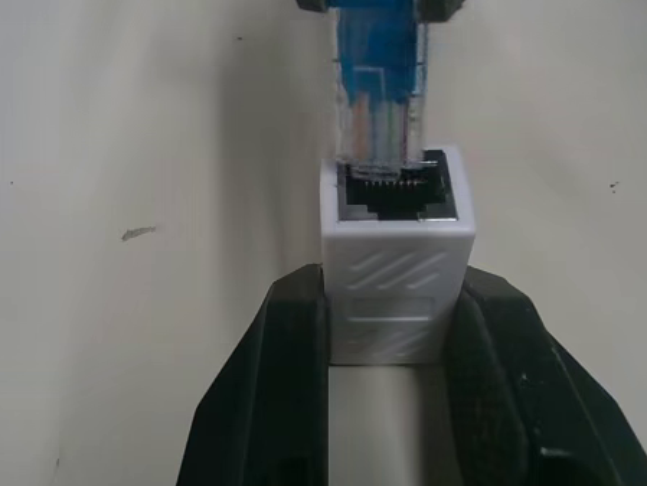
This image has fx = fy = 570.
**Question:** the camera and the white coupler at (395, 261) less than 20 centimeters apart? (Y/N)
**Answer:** Y

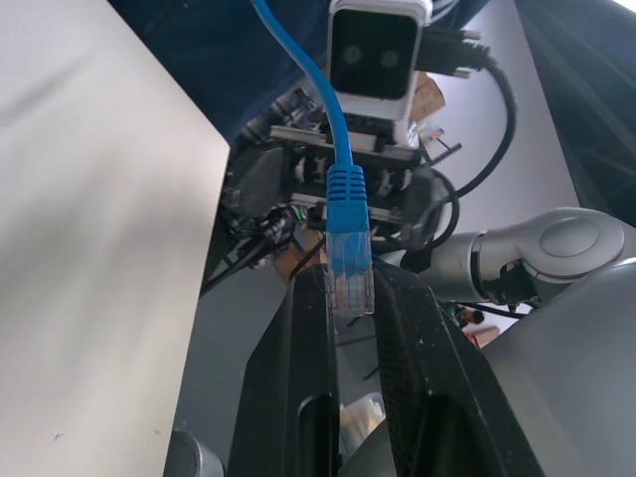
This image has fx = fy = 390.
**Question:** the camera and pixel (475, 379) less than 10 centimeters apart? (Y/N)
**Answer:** Y

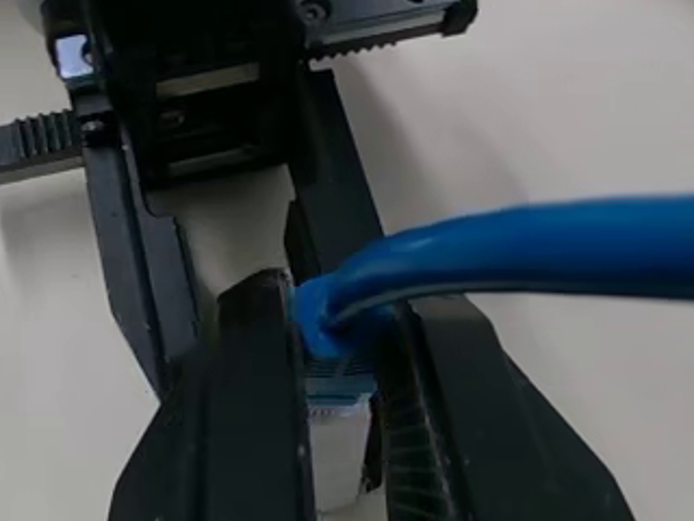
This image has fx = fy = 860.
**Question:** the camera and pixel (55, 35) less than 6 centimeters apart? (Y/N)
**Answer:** N

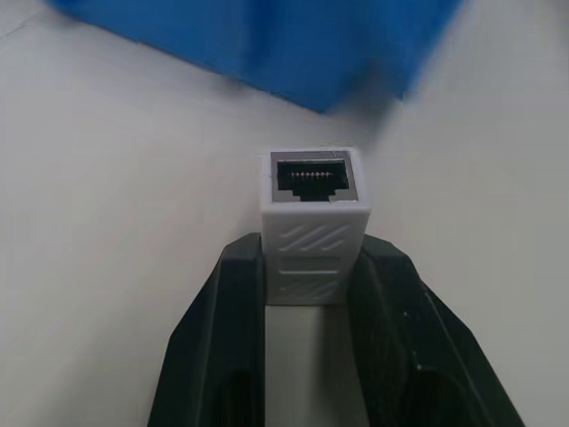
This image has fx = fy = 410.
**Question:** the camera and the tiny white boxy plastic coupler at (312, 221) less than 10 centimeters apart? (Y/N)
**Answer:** Y

